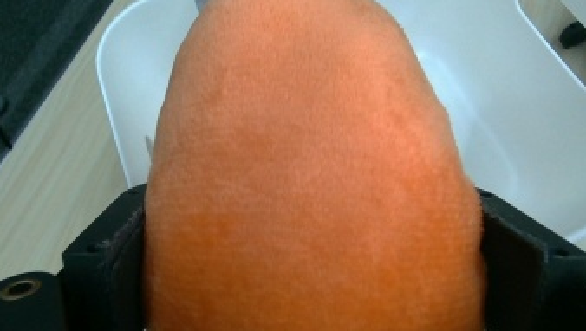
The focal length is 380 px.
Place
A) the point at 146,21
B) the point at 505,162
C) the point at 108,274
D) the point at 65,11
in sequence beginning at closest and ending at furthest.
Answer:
the point at 108,274 → the point at 146,21 → the point at 505,162 → the point at 65,11

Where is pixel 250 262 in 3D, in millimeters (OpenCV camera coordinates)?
(-7, 17, 64)

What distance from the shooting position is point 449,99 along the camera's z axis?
32.3 cm

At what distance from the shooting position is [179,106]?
2.95 inches

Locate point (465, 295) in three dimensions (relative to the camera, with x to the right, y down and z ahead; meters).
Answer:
(0.032, 0.025, 0.072)

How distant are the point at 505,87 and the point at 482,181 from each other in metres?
0.071

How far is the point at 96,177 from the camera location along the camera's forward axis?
12.73 inches

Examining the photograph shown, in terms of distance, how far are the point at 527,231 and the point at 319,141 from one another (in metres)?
0.044

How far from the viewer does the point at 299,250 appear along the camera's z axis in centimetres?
6.4

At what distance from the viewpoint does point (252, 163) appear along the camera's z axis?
6.7 cm

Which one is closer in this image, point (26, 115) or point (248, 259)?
point (248, 259)

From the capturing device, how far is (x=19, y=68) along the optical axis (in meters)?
1.186

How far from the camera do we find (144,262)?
7.3cm

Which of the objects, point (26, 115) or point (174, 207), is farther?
point (26, 115)

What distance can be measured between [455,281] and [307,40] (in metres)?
0.054

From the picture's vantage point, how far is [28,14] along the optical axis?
49.35 inches

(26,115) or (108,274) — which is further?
(26,115)

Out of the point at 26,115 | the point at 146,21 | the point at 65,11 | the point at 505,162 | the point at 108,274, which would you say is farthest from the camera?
the point at 65,11

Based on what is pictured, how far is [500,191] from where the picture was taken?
29.4 centimetres

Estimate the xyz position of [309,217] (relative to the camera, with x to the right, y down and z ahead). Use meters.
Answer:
(0.003, 0.009, 0.066)

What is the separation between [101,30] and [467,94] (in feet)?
1.151

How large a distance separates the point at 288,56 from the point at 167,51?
0.598 ft

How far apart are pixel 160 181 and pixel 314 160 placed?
3.1 cm
